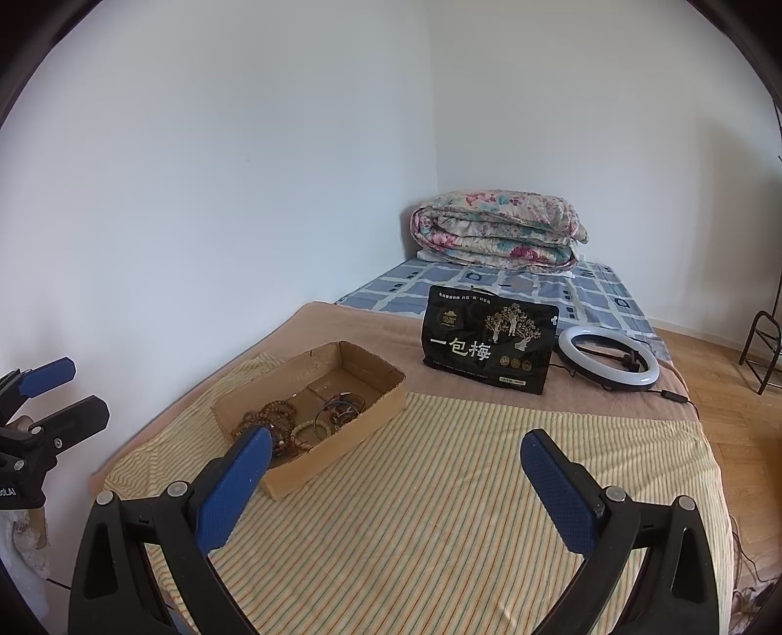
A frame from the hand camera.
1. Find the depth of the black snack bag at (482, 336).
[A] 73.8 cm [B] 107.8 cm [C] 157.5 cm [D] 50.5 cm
[D] 50.5 cm
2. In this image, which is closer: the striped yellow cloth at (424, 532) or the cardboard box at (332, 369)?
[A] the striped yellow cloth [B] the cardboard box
[A] the striped yellow cloth
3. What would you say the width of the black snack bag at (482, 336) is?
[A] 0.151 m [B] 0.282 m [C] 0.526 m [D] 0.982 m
[A] 0.151 m
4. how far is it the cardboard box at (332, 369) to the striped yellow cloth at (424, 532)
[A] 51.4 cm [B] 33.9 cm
[B] 33.9 cm
